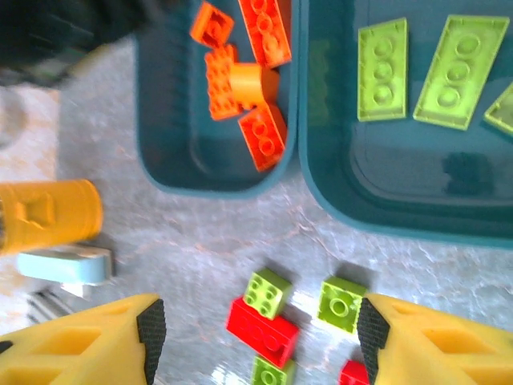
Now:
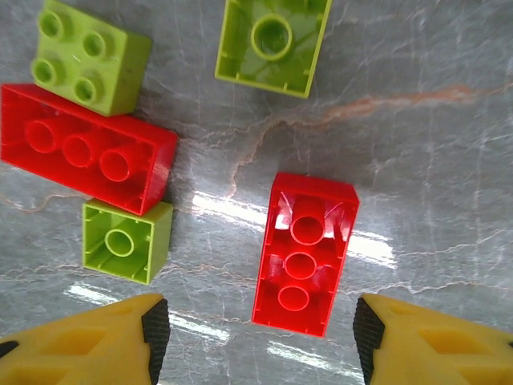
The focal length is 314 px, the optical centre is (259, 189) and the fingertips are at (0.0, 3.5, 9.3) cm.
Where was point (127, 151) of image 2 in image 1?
[277, 337]
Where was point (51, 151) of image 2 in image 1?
[246, 329]
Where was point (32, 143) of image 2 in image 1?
[239, 324]
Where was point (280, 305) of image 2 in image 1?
out of view
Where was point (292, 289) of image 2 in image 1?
out of view
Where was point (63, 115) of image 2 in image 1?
[254, 318]
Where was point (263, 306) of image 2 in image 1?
out of view
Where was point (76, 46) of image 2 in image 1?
[262, 294]
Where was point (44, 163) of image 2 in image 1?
[242, 333]
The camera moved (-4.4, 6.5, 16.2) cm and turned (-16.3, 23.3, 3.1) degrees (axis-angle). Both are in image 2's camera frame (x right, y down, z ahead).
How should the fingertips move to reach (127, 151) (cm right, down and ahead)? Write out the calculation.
Same point in image 1: (277, 337)
Lens distortion: small
With the camera's turn undone = (277, 337) rotated by (16.3, -23.3, -3.1) degrees = (154, 245)
Shift in y = 245 − 151 = 94 px
Pixels from centre = 245 − 189 = 56 px
Depth = (focal length × move down − pixels from centre × move ahead) / shift = (314 × 6.5 − 56 × 16.2) / 94 = (2041 − 907.2) / 94 = 1133.8 / 94 = 12.1 cm
Right of the camera = (x − centre x) × depth / focal length = (127 − 259) × 12.1 / 314 = -5.1 cm
Down from the camera = (y − centre y) × depth / focal length = (151 − 189) × 12.1 / 314 = -1.5 cm
Offset = (right, down, depth) − fingertips = (-5.1, -1.5, 12.1) − (0.0, 3.5, 9.3) = (-5.1, -5.0, 2.8) cm
Would closing now pinch that exact spot? no
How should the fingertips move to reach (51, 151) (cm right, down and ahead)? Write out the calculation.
Same point in image 1: (246, 329)
Lens distortion: small
With the camera's turn undone = (246, 329) rotated by (16.3, -23.3, -3.1) degrees = (120, 243)
Shift in y = 243 − 151 = 92 px
Pixels from centre = 243 − 189 = 54 px
Depth = (focal length × move down − pixels from centre × move ahead) / shift = (314 × 6.5 − 54 × 16.2) / 92 = (2041 − 874.8) / 92 = 1166.2 / 92 = 12.7 cm
Right of the camera = (x − centre x) × depth / focal length = (51 − 259) × 12.7 / 314 = -8.4 cm
Down from the camera = (y − centre y) × depth / focal length = (151 − 189) × 12.7 / 314 = -1.5 cm
Offset = (right, down, depth) − fingertips = (-8.4, -1.5, 12.7) − (0.0, 3.5, 9.3) = (-8.4, -5.0, 3.4) cm
Would closing now pinch that exact spot? no
